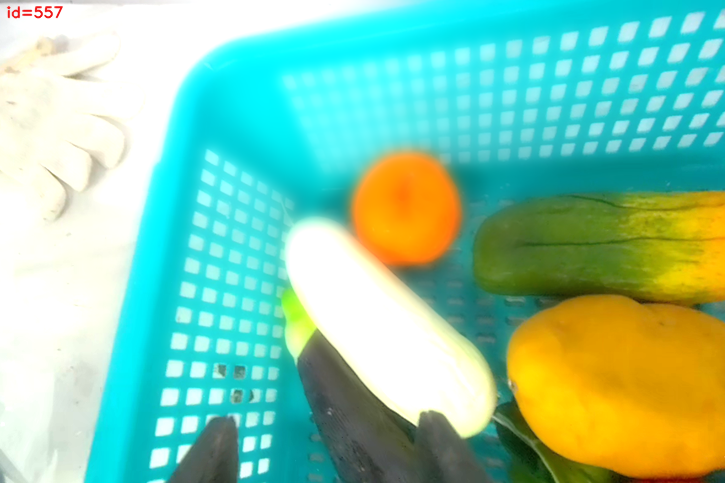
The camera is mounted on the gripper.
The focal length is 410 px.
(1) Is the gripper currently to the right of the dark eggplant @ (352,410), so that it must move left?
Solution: no
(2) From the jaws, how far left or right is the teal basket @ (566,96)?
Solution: right 11.9 centimeters
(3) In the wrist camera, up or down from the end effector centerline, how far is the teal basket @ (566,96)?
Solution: up 4.0 centimeters
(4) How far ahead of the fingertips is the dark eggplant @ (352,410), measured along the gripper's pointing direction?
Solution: 7.2 centimeters
